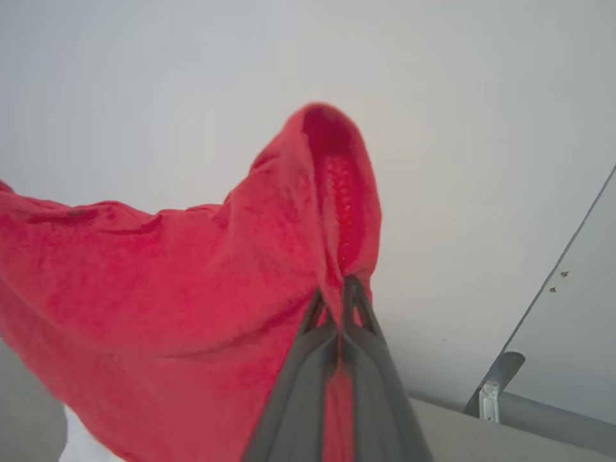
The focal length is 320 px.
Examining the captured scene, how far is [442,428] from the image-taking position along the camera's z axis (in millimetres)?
413

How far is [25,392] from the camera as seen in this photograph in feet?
1.582

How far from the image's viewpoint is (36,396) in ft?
1.564

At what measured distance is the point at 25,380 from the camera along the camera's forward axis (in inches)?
19.62

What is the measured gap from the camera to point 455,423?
416 millimetres
